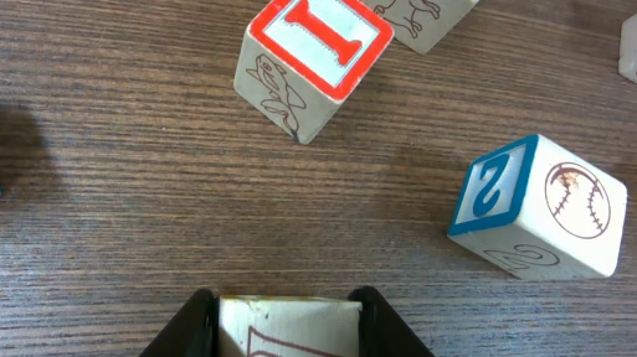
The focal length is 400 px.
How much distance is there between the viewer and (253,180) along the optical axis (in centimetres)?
11.9

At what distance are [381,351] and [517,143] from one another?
8.1cm

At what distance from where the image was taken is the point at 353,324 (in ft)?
0.274

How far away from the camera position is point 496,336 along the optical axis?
129 mm

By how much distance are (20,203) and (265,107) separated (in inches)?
2.79

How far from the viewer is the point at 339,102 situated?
98 mm

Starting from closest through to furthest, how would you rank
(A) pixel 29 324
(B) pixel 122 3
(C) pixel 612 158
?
(A) pixel 29 324
(B) pixel 122 3
(C) pixel 612 158

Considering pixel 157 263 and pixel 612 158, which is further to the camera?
pixel 612 158

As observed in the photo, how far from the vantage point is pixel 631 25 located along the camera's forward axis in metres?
0.179

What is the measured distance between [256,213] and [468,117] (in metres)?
0.085

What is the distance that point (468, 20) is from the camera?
0.162 m

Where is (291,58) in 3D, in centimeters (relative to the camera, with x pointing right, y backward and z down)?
(-0.7, -9.8, -2.9)

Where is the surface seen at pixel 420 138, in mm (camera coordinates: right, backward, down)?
(34, -141, -14)

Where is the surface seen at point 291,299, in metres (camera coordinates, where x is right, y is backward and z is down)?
(-0.006, -0.082, 0.024)

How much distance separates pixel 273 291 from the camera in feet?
0.369

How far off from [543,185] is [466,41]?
74mm

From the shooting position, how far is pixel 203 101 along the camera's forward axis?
121 millimetres

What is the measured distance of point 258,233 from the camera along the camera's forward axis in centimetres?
11.5

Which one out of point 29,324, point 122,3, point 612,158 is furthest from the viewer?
point 612,158

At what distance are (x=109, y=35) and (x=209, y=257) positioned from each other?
0.243 feet

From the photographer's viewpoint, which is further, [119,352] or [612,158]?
[612,158]

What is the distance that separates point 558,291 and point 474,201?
0.048 metres
